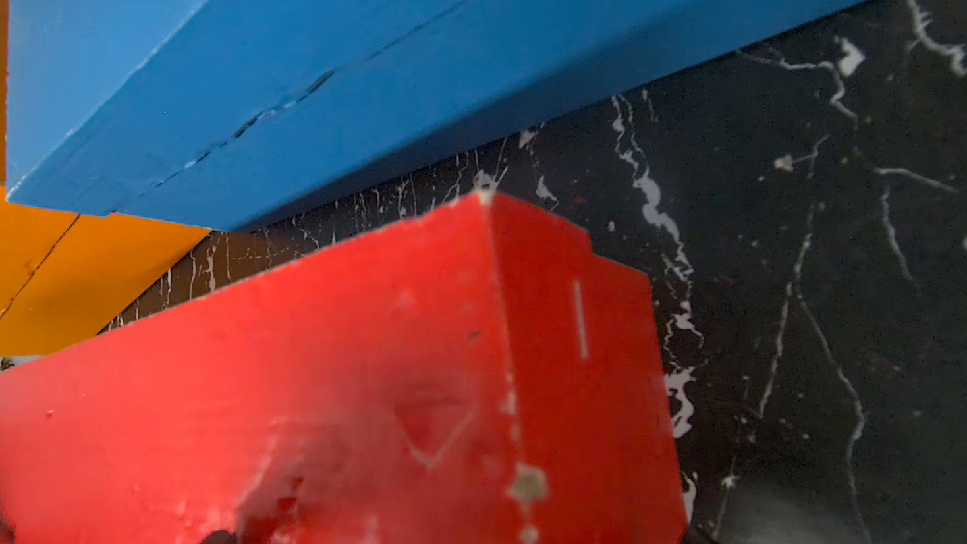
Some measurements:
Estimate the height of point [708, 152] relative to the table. roughly 0.0 inches
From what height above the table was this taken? roughly 6.5 inches
